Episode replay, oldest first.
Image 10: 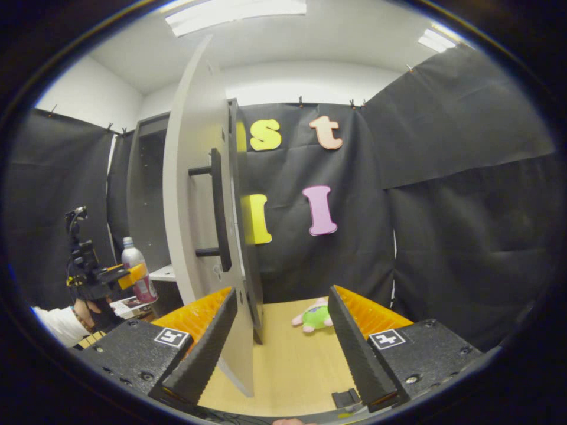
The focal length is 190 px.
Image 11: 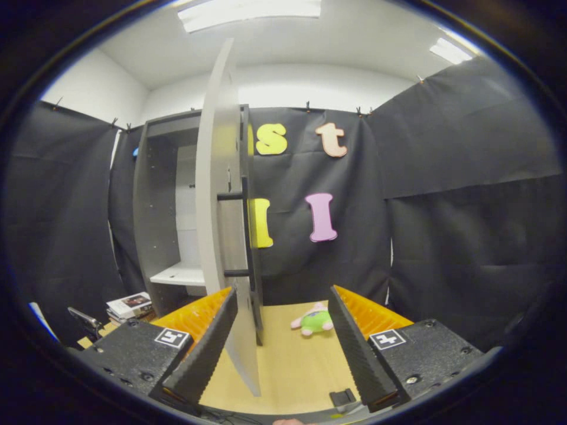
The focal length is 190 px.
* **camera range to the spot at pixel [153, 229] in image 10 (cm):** 55.9
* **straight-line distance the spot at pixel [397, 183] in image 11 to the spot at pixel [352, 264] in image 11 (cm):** 58.1
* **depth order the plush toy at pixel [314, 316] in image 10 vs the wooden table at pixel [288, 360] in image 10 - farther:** plush toy
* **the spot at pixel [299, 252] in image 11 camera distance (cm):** 103.6
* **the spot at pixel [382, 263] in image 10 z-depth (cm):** 98.1
